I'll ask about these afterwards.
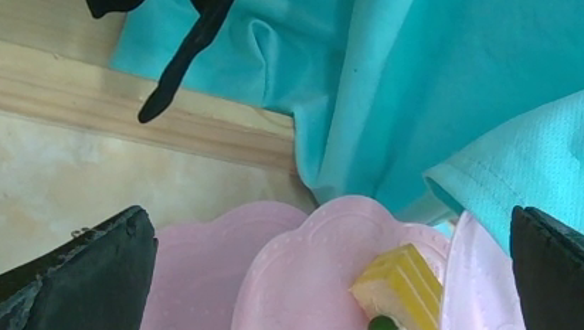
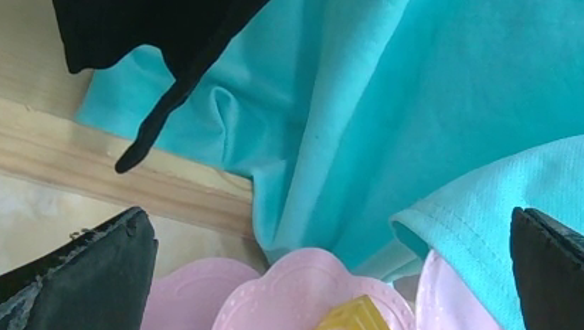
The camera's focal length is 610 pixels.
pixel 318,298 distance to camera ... 33.2 cm
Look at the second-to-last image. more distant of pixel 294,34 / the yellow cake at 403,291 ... pixel 294,34
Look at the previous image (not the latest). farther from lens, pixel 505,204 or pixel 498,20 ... pixel 498,20
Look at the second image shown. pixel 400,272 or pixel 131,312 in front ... pixel 131,312
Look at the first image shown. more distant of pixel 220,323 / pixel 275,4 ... pixel 275,4
